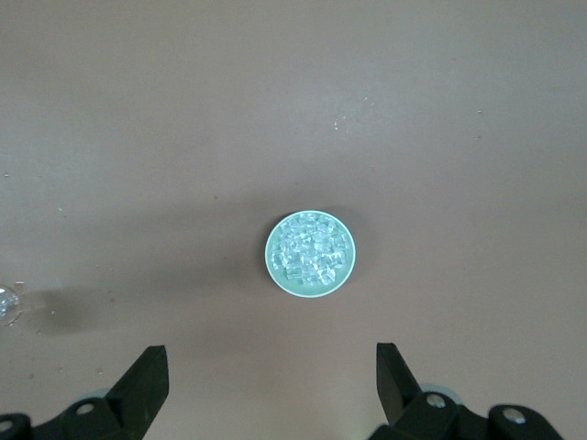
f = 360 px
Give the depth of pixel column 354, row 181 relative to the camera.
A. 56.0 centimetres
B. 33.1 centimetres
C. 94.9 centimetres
A
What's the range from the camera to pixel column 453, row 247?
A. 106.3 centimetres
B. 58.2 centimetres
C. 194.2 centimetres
B
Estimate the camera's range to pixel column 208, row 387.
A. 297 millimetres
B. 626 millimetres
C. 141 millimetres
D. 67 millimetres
B
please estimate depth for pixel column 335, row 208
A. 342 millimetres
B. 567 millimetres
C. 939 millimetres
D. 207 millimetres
B
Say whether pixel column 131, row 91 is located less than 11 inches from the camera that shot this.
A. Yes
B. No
B
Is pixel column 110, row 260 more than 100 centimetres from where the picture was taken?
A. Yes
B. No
B
